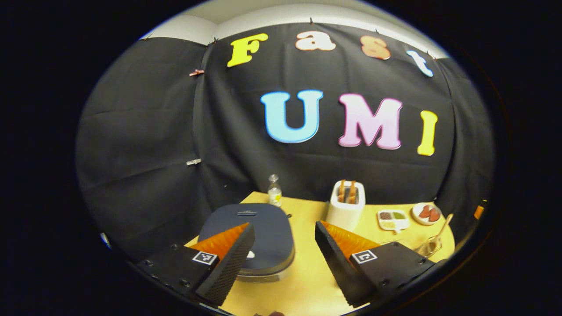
What depth does the camera see the point at [224, 146] at?
Answer: The point at [224, 146] is at a depth of 84.4 cm.
I'm wondering how far the point at [288, 239] is from the point at [248, 131].
Answer: The actual distance between the point at [248, 131] and the point at [288, 239] is close to 67.4 cm.
Between the point at [288, 239] and the point at [345, 172], which is at greater depth?
Answer: Seen from the camera, of the point at [288, 239] and the point at [345, 172] the further one is the point at [345, 172].
What distance is the point at [248, 131] from the camera at?
Answer: The point at [248, 131] sits 77.8 cm from the camera.
